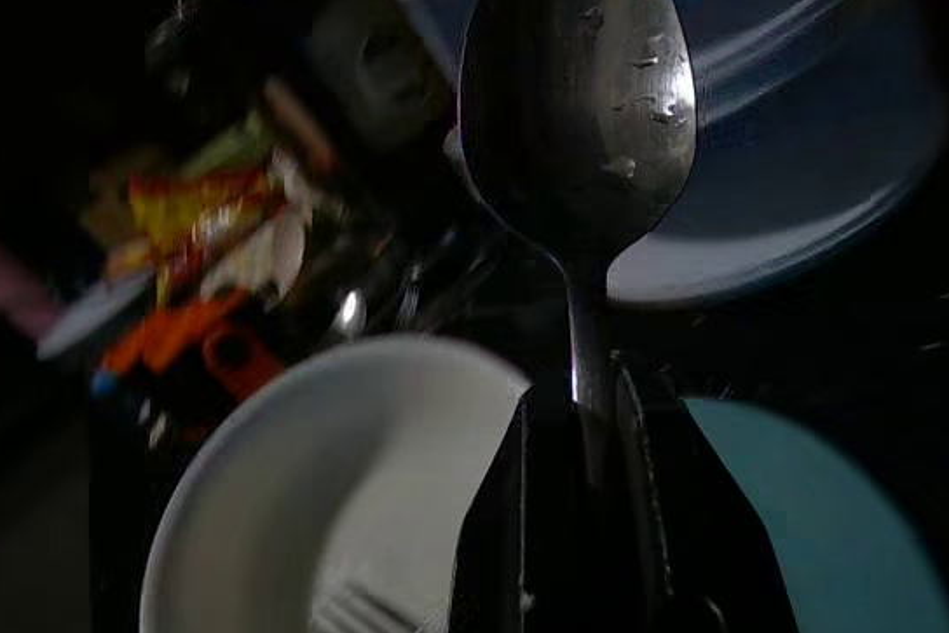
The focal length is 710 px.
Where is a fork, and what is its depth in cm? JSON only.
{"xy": [355, 623], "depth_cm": 24.2}
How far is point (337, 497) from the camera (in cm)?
26.5
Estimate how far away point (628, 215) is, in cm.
12.6
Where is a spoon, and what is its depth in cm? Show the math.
Position in the image: (576, 88)
Opposite edges: (478, 190), (681, 190)
Size in pixels = 681 - 478 = 203 px
Actual size ~ 3.6 cm
Distance from the camera = focal length * actual size / size in pixels = 710 * 3.6 / 203 = 12.6 cm
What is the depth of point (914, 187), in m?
0.346
